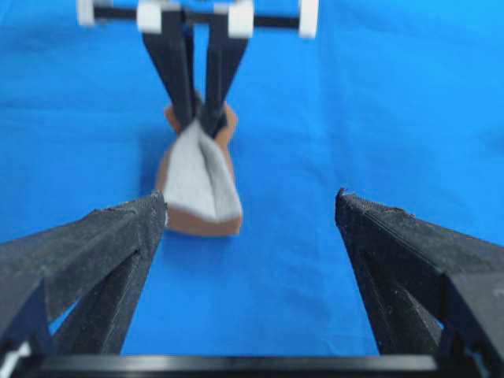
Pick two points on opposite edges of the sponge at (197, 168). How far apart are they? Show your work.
True size ≈ 7.0 cm
Opposite edges: (195, 120), (201, 235)
Apparent size = √((201 - 195)² + (235 - 120)²) = 115 px
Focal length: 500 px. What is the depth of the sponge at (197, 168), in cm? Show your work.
Depth = focal length × true size / apparent size = 500 × 7.0 / 115 = 30.4 cm
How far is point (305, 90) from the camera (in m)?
0.395
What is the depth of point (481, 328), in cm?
8.7
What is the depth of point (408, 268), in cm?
10.5
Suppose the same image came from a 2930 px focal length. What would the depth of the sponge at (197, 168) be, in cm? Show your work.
Depth = focal length × true size / apparent size = 2930 × 7.0 / 115 = 178.3 cm
